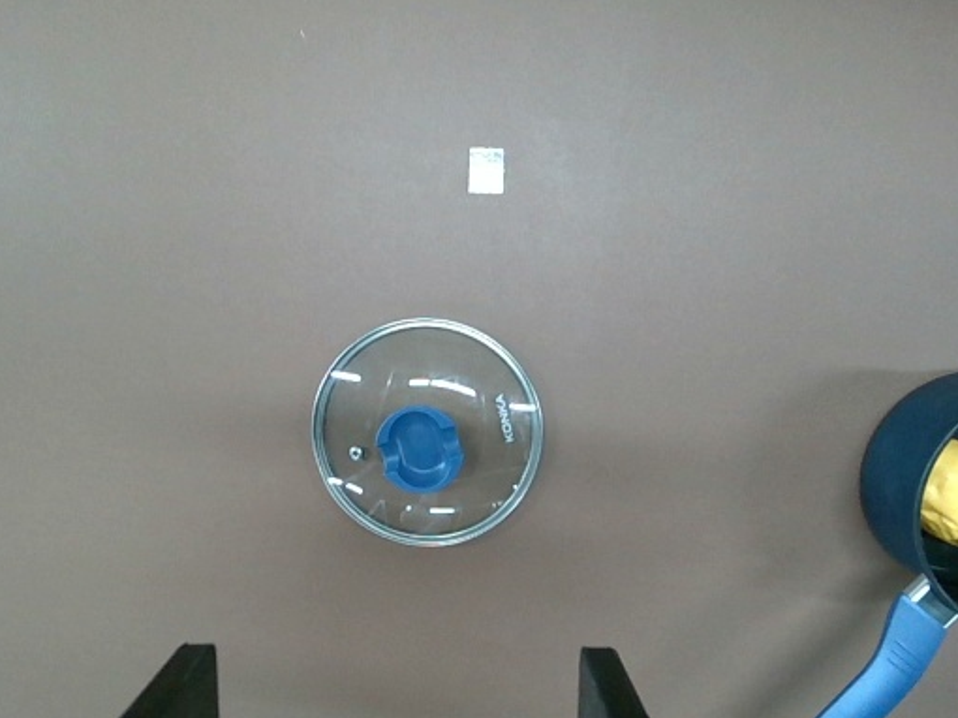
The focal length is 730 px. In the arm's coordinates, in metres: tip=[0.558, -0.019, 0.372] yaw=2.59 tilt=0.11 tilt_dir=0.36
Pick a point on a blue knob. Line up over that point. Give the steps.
Blue knob: pixel (416, 438)
Spot straight below the gripper: (466, 388)
Gap right in the picture: about -0.033 m
Gap up in the picture: about -0.025 m
Picture right, in the arm's axes = (cos(yaw), sin(yaw)) = (cos(2.59), sin(2.59)) = (-0.852, 0.524)
Picture up, in the arm's axes = (-sin(yaw), cos(yaw)) = (-0.524, -0.852)
Move = gap right * picture right + gap up * picture up = -0.033 * (-0.852, 0.524) + (-0.025) * (-0.524, -0.852) = (0.041, 0.004) m
New position = tip + move = (0.558, -0.019) + (0.041, 0.004) = (0.599, -0.015) m
Distance to move = sqrt(0.041^2 + 0.004^2) = 0.041 m
Lined up to begin with (within 0.02 m)? 0.041 >= 0.02, so no
